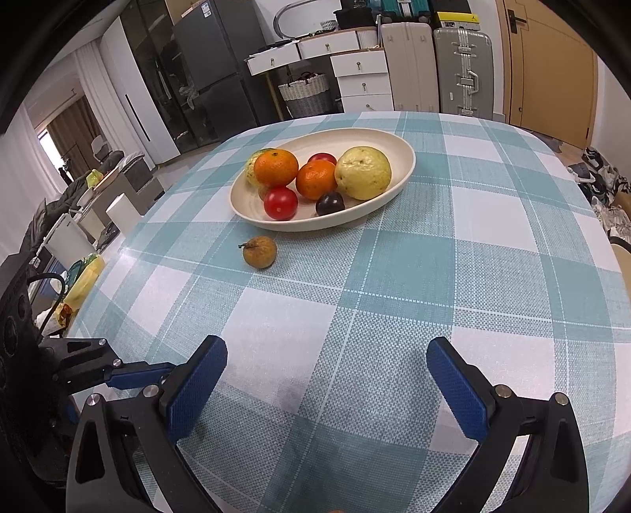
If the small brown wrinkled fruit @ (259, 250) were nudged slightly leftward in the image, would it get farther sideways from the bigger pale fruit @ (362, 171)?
Yes

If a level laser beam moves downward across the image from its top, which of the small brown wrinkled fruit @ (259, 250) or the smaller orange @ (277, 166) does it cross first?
The smaller orange

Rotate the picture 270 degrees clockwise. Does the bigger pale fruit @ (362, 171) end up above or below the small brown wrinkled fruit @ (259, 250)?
Above

